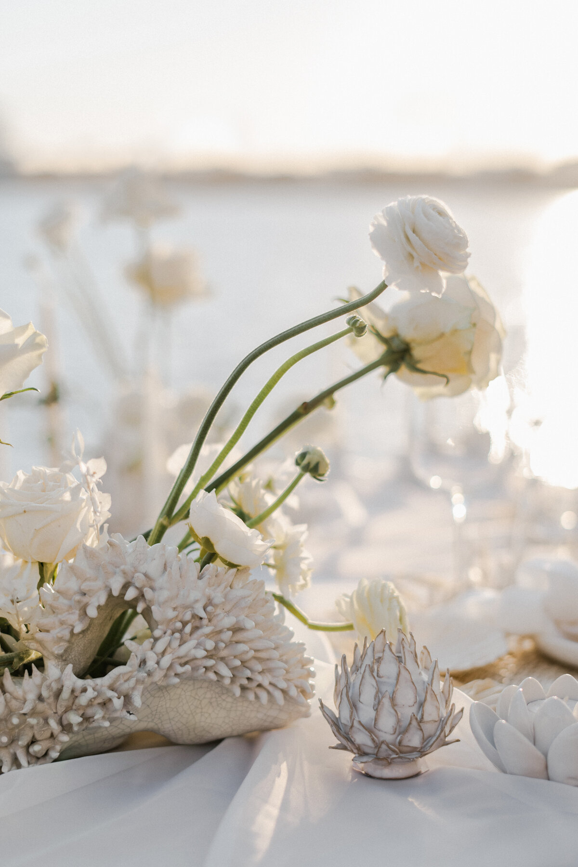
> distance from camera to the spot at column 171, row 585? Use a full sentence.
The estimated depth of the spot at column 171, row 585 from the camera is 52.5 centimetres.
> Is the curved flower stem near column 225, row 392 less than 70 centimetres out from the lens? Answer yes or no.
Yes.
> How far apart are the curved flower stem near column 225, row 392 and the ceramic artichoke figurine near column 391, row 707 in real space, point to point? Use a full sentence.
The real-world distance between the curved flower stem near column 225, row 392 and the ceramic artichoke figurine near column 391, row 707 is approximately 20.0 centimetres.
